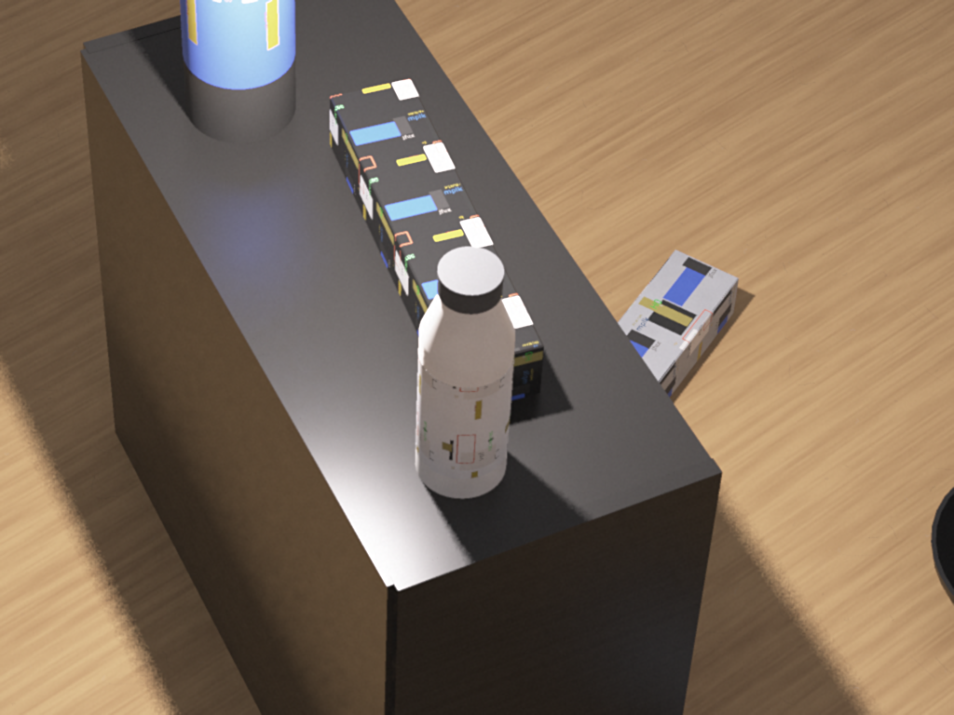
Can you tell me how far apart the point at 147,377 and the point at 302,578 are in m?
0.244

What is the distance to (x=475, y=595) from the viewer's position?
4.400 ft

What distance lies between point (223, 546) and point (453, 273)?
1.322 ft

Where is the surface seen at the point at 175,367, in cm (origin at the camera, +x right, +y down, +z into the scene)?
(-17.0, 0.6, 157.5)

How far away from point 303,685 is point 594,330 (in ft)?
0.890

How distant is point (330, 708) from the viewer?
149.0 cm

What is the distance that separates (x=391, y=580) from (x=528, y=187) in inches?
27.00

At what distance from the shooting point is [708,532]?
1.397 meters

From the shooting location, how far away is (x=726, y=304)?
185.7 centimetres

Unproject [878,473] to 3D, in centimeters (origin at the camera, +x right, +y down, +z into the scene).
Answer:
(25.8, 7.5, 179.5)

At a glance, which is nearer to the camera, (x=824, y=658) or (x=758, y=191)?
(x=824, y=658)

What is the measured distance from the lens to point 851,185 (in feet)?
6.461

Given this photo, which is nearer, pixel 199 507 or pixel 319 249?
pixel 319 249

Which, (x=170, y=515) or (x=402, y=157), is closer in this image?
(x=402, y=157)

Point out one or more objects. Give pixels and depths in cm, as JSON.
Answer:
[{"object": "bottle", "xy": [465, 377], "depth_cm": 128.0}]

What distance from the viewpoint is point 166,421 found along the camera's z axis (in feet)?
5.388

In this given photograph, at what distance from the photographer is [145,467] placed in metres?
1.740

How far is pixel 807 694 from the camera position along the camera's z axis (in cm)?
167.8
